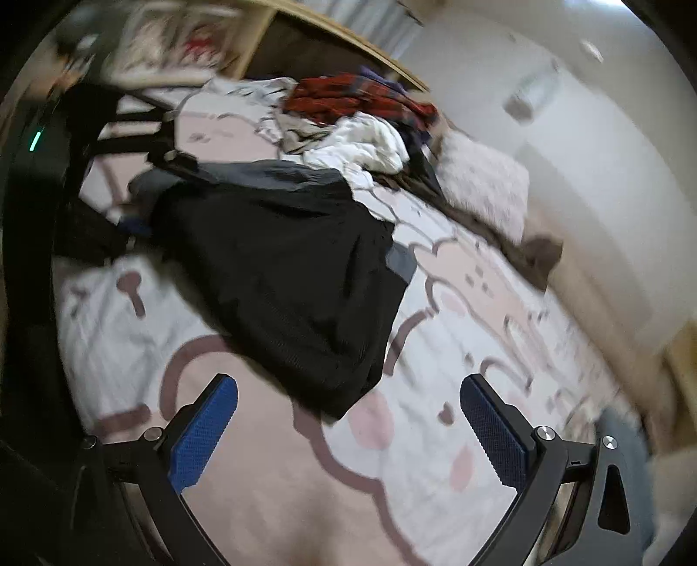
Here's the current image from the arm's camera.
If you measured straight from pixel 433,466 to the bed cover near 435,348 with a ruler, what would you get? Reply in plain English.
=> The Euclidean distance from pixel 433,466 to the bed cover near 435,348 measures 128 millimeters.
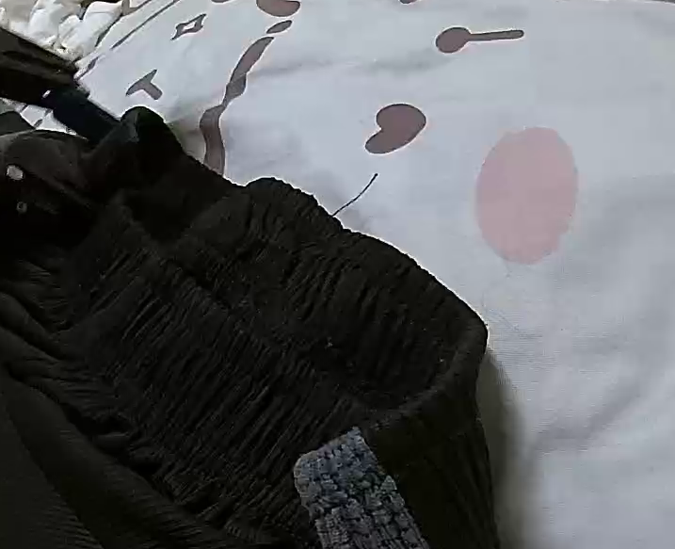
If you measured straight from pixel 77,291 to pixel 393,504 with a ruler, what would you get? Reply in plain English.
=> The Euclidean distance from pixel 77,291 to pixel 393,504 measures 137 millimeters.
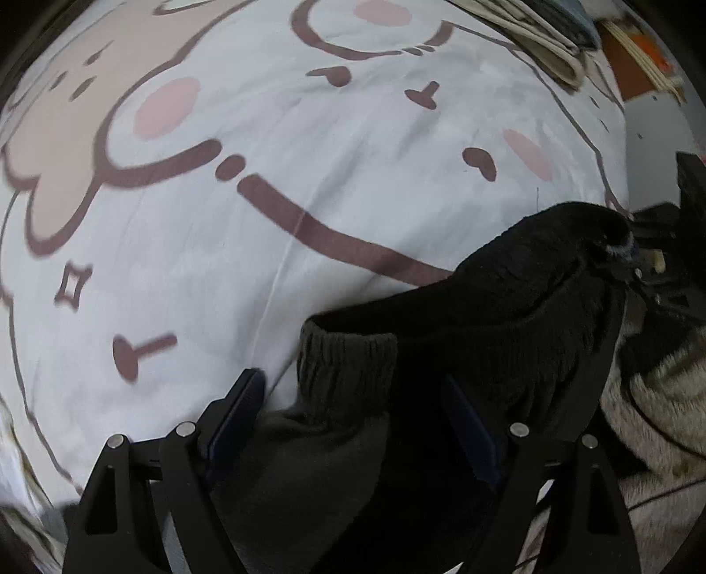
If you measured straight from pixel 234,287 to the grey ribbed hem near 349,367 with a ruler, what would you get? Reply in plain English.
=> The Euclidean distance from pixel 234,287 to the grey ribbed hem near 349,367 measures 51 millimeters.
